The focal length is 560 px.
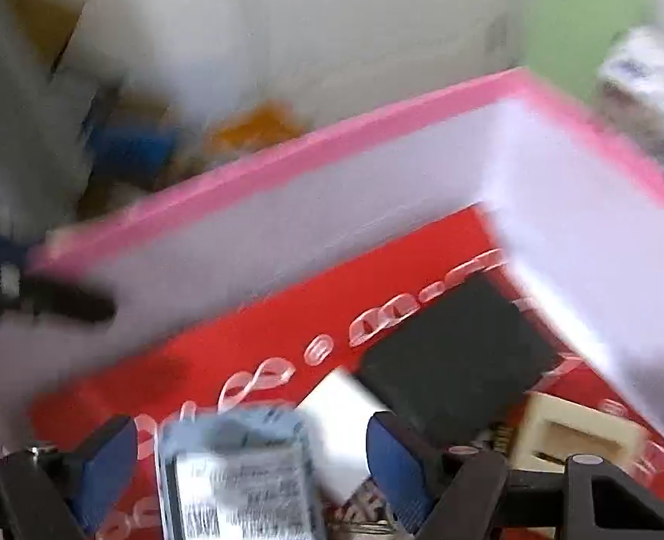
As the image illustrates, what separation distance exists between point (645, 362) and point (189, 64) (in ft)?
3.889

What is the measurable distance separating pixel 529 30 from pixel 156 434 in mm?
1655

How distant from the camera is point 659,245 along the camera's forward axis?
0.230 metres

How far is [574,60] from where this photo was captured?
4.542 feet

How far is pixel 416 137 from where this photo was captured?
26.6 cm

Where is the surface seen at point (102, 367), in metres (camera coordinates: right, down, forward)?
(-0.103, 0.044, 0.239)

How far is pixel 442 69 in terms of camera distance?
1587 mm

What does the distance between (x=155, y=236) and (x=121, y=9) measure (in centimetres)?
105.5

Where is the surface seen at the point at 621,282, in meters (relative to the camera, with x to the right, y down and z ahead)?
(0.146, 0.004, 0.257)

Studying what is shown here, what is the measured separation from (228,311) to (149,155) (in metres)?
0.960

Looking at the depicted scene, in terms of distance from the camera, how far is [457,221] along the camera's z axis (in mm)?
310

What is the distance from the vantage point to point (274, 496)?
0.688ft

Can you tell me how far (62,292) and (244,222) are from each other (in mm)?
83

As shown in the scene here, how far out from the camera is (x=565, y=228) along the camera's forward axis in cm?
28.1

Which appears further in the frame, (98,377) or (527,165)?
(527,165)

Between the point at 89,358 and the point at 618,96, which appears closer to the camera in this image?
the point at 89,358

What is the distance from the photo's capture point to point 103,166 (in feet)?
3.399

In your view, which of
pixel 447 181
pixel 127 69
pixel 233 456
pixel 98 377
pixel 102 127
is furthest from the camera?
pixel 127 69

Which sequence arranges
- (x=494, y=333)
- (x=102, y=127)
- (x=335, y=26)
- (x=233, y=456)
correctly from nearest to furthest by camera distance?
(x=233, y=456) → (x=494, y=333) → (x=102, y=127) → (x=335, y=26)

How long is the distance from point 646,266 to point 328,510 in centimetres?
18.3

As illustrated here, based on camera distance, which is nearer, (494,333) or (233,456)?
(233,456)

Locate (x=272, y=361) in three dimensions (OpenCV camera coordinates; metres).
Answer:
(-0.027, 0.042, 0.259)

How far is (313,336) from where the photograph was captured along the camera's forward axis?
268 millimetres
